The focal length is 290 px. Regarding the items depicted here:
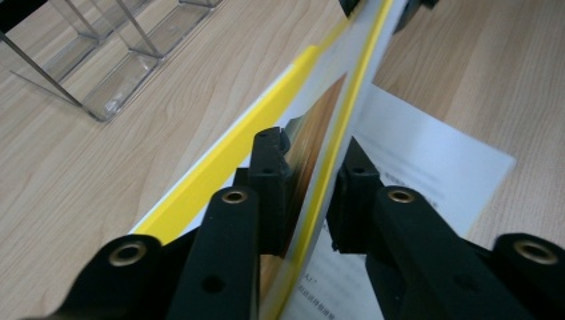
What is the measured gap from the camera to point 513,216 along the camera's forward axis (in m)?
0.153

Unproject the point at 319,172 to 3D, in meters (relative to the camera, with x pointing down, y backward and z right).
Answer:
(0.004, -0.087, 0.011)

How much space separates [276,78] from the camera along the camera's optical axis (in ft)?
0.778

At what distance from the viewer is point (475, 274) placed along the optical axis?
0.166ft

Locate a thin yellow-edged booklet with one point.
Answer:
(333, 114)

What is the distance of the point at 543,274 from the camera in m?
0.054

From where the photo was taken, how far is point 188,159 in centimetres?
21.3

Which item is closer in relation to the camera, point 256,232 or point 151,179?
point 256,232

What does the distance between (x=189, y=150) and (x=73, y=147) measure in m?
0.110

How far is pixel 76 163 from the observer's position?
9.19 inches

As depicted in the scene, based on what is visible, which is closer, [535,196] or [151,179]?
[535,196]

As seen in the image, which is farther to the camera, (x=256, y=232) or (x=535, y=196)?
(x=535, y=196)

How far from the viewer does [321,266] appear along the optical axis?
0.159 m

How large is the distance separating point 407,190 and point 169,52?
0.895 feet

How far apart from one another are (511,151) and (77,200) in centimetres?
29.4

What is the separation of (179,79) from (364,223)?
0.758 ft

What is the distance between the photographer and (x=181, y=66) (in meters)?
0.269

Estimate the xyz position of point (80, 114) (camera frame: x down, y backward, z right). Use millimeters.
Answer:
(-43, -264, -186)
